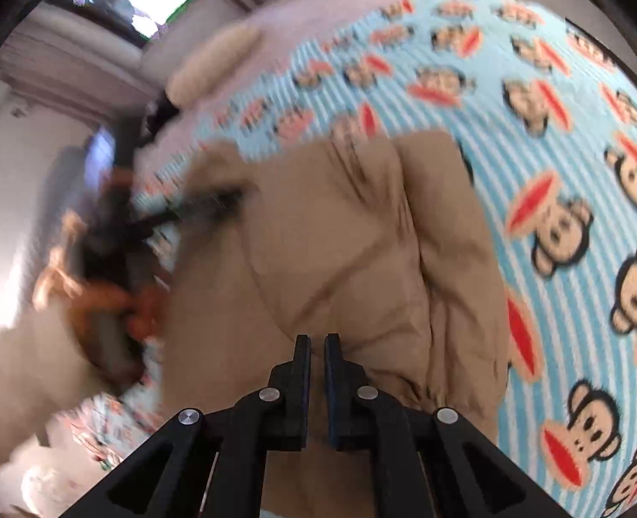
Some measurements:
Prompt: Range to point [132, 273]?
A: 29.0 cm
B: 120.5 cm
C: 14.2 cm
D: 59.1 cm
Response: C

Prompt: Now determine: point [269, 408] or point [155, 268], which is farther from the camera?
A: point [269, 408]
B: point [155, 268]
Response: B

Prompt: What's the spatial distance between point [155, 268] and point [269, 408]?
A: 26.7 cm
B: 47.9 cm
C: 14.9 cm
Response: C

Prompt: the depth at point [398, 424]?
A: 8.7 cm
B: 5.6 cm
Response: B

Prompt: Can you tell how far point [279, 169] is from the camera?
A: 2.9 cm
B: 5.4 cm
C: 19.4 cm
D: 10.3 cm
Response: C

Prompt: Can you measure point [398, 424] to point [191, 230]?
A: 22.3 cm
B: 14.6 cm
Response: A

